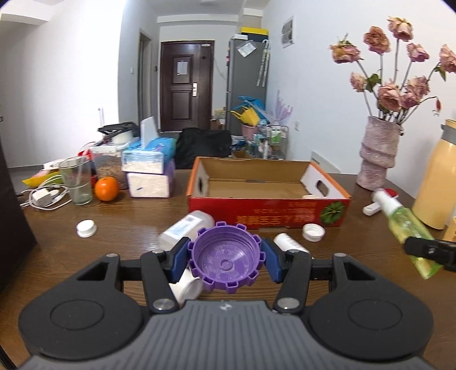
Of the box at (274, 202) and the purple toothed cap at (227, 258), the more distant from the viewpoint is the box.
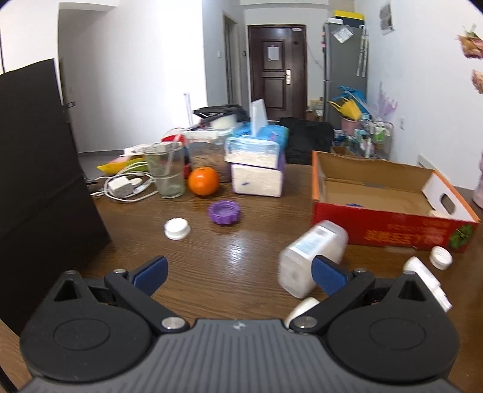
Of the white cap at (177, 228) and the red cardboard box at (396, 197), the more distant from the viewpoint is the red cardboard box.
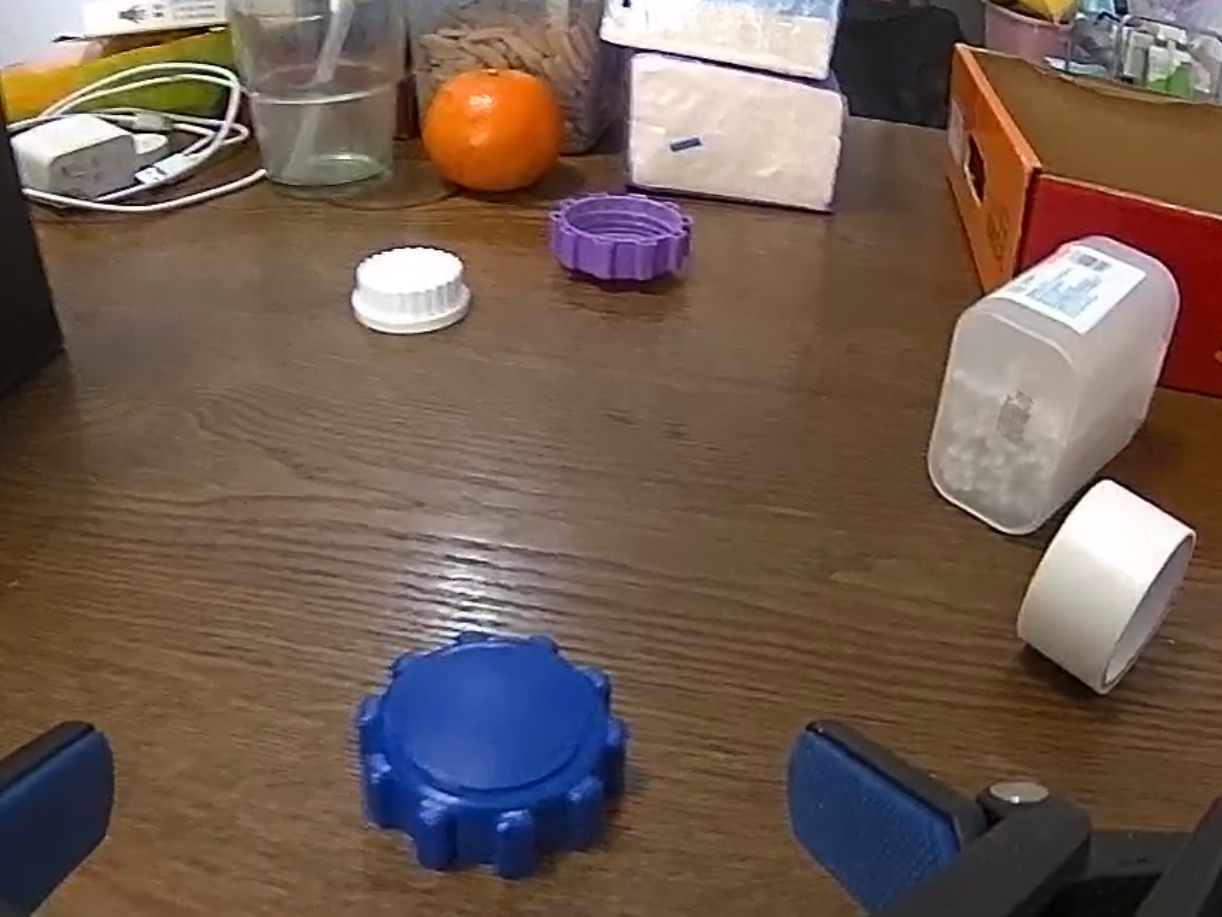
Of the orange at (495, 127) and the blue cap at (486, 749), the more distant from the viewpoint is the orange.
